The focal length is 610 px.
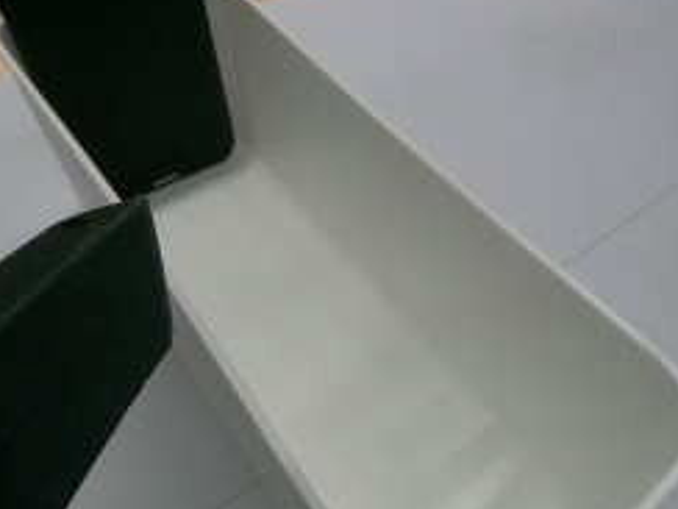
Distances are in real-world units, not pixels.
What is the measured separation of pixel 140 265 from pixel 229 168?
252 mm

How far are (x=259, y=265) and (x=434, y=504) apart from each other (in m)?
0.135

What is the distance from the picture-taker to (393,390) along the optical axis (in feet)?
0.815

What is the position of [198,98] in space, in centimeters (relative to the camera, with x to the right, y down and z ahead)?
(-6.7, -7.5, 30.9)

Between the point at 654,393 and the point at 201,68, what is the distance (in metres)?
0.244

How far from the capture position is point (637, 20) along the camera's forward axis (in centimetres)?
44.7

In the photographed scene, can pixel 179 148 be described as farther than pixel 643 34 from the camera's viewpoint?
No

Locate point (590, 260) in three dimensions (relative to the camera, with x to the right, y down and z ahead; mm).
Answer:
(129, 3, 296)

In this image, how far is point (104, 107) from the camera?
286 millimetres

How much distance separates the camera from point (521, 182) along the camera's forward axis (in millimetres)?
332

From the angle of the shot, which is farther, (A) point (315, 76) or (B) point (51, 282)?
(A) point (315, 76)

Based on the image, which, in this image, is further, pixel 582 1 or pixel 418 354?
pixel 582 1

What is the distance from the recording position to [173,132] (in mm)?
312

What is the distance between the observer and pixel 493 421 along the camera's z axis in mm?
234

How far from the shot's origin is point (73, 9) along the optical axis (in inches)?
10.16

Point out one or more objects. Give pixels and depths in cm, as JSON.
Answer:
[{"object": "bin", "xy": [423, 357], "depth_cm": 25.7}, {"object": "phone", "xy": [115, 51], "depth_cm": 27.6}]

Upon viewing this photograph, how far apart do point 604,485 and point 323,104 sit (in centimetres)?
17.7

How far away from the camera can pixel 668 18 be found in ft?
1.482
